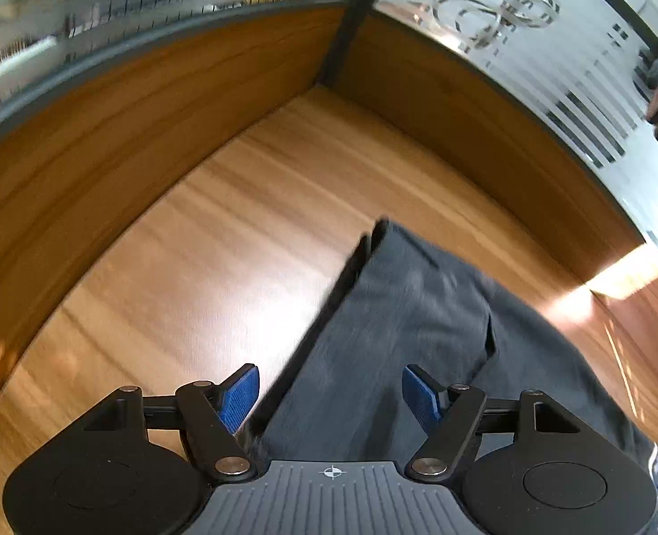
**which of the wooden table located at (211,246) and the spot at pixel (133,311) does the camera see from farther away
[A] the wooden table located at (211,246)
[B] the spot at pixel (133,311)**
[A] the wooden table located at (211,246)

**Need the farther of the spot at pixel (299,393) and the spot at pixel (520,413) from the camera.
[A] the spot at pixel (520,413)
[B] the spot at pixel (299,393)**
[B] the spot at pixel (299,393)

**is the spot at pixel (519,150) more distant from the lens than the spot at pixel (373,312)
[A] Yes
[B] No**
[A] Yes

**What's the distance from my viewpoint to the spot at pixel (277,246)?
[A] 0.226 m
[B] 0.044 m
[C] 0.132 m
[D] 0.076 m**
[A] 0.226 m

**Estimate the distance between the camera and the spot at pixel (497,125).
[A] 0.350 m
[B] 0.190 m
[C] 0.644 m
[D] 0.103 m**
[A] 0.350 m

